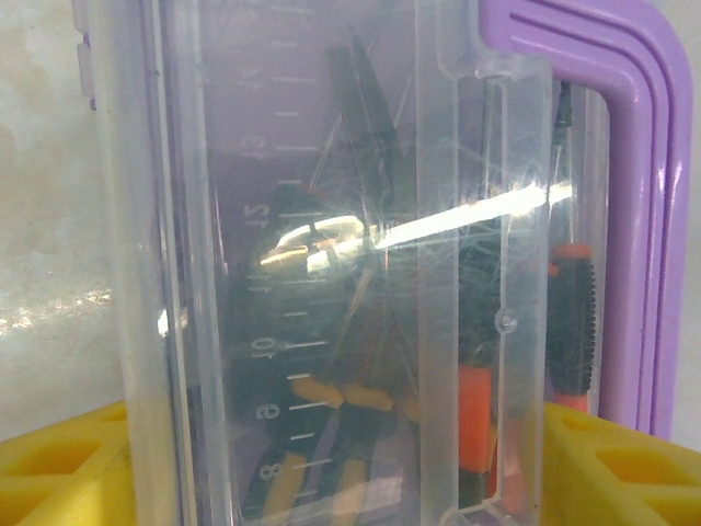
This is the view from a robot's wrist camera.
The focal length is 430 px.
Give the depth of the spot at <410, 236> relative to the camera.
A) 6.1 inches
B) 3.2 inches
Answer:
B) 3.2 inches
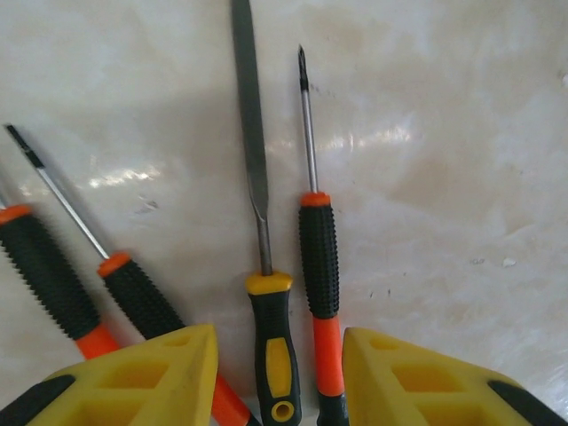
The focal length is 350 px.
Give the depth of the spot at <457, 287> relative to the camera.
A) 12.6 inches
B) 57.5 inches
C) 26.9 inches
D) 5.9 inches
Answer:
D) 5.9 inches
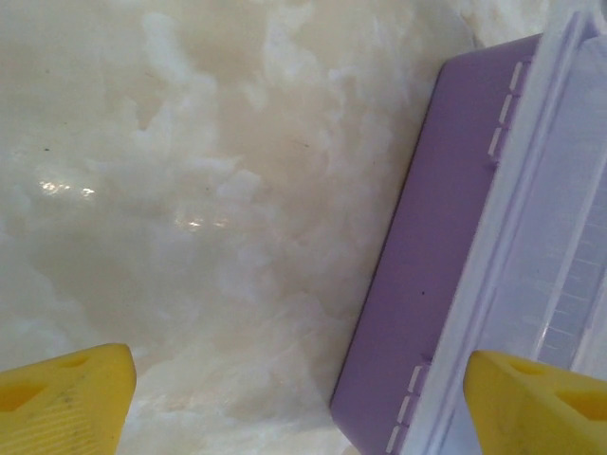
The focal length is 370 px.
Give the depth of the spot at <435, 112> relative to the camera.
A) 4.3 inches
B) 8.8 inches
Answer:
B) 8.8 inches
